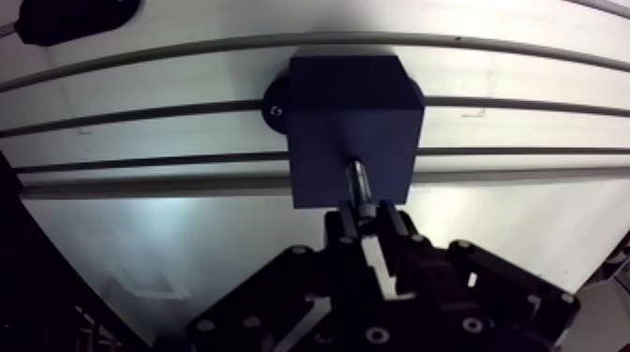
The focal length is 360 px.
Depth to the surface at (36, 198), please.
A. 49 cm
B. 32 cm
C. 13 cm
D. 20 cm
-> B
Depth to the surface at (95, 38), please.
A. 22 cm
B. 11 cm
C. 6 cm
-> A
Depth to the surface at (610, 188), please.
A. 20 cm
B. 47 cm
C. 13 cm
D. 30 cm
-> D
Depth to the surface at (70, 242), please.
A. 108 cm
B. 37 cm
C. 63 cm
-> B
